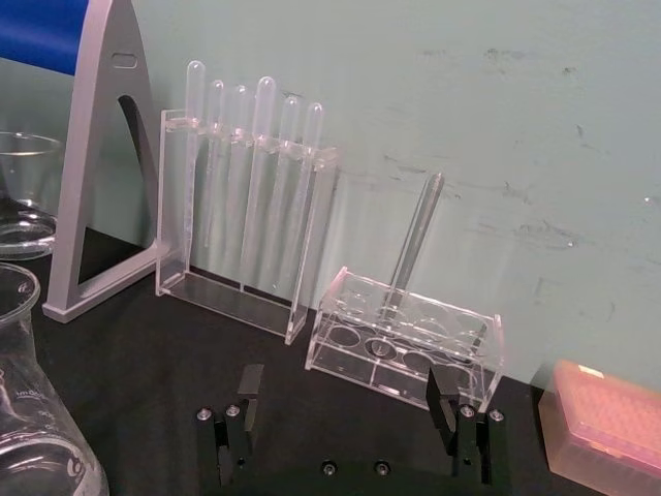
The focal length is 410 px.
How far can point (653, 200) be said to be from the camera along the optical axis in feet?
1.050

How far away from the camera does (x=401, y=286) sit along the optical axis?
1.355ft

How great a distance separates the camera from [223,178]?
1.409 ft

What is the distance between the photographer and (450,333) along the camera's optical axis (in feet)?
1.324

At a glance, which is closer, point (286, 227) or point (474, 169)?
point (474, 169)

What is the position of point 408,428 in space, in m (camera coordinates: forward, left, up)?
(0.327, -0.065, -0.145)

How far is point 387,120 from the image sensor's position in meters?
0.363

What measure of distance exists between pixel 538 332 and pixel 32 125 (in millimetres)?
631

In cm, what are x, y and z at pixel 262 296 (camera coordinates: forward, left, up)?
(46.3, 7.4, -5.4)

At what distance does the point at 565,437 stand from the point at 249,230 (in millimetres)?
342

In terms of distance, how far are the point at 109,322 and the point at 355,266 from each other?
241 millimetres

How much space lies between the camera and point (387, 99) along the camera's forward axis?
357mm

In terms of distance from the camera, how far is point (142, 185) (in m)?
0.480

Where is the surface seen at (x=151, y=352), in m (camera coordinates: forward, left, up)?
(0.347, 0.151, -0.090)

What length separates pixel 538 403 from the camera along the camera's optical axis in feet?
1.255

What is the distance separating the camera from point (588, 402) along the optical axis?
1.041 feet

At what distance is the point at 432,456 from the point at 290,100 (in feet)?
0.985

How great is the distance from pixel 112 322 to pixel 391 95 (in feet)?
1.068

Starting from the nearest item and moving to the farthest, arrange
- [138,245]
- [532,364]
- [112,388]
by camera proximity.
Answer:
[112,388] → [532,364] → [138,245]

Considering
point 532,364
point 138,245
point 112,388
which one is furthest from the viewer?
point 138,245

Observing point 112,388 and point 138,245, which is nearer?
point 112,388

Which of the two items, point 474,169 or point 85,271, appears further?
point 85,271

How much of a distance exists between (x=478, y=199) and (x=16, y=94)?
1.816 feet
